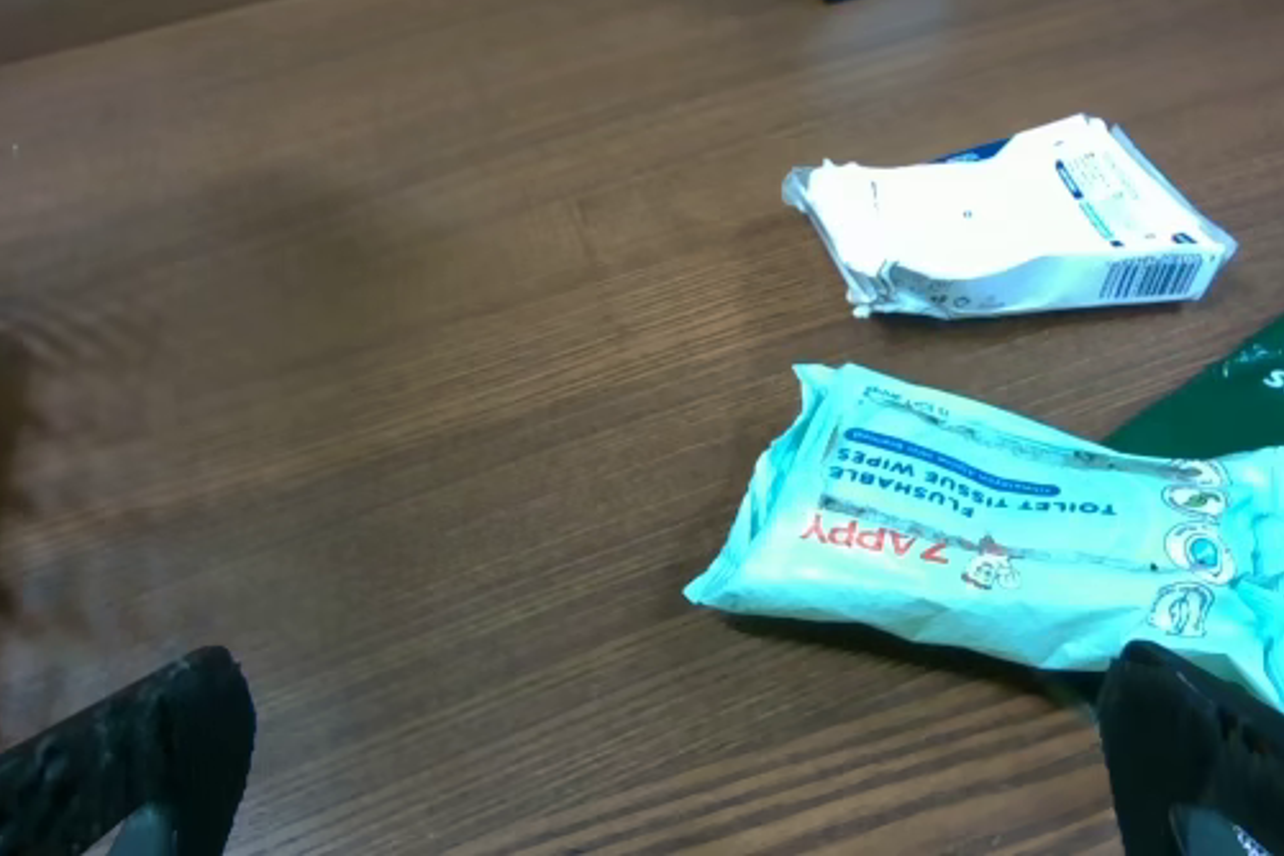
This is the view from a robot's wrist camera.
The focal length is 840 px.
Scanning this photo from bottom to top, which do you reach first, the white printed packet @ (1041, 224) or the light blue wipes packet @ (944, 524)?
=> The light blue wipes packet
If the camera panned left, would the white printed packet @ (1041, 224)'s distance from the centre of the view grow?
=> Yes
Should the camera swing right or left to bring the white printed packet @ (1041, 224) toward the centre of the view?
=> Right
